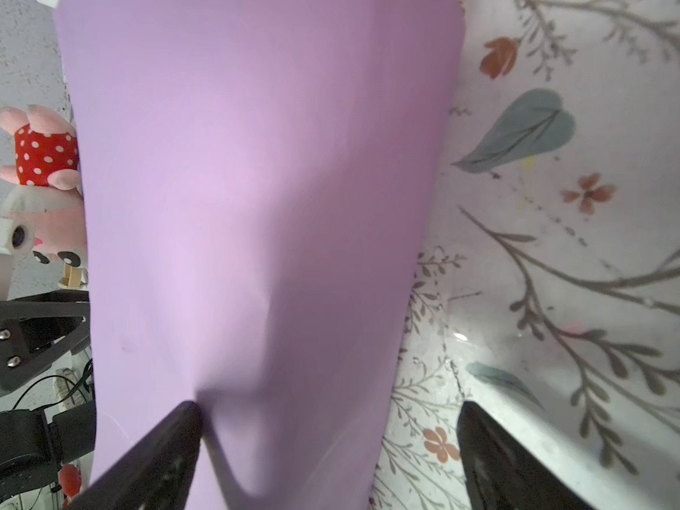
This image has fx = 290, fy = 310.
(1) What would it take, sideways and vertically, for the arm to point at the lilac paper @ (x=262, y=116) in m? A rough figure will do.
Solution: 0.02 m left / 0.08 m up
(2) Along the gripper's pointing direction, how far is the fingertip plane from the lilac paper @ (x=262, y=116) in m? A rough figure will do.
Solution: 0.01 m
